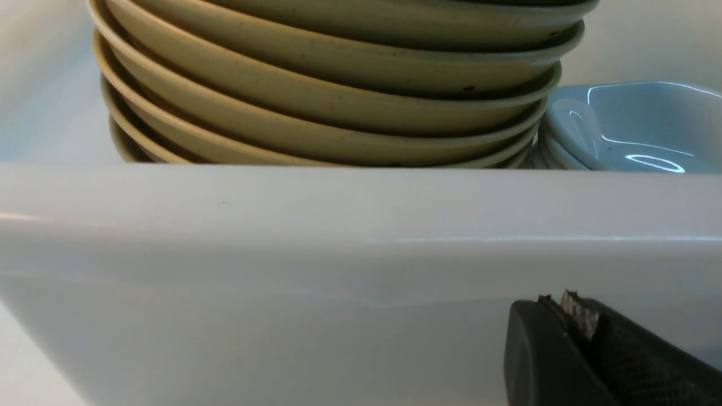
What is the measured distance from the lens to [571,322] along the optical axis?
103 mm

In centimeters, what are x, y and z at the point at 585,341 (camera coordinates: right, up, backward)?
(4.2, -2.5, -9.8)

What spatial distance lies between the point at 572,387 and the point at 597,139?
0.205 m

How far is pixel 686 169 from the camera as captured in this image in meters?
0.267

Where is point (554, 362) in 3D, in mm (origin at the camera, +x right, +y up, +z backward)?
(33, -27, -89)

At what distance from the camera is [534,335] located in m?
0.099

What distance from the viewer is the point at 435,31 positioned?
0.150 m

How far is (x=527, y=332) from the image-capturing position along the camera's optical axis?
0.322 ft

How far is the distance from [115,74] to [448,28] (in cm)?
12.3

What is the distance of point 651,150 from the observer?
0.269m

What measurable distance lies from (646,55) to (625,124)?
14.8 cm

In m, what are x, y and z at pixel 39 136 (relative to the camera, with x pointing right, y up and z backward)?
(-0.209, 0.047, -0.330)

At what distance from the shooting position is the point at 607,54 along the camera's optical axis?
0.422 metres

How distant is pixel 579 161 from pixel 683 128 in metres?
0.094

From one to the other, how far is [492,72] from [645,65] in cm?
28.0

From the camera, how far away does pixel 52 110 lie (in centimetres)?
35.0

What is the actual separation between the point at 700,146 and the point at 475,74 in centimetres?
17.6

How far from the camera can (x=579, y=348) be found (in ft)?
0.332
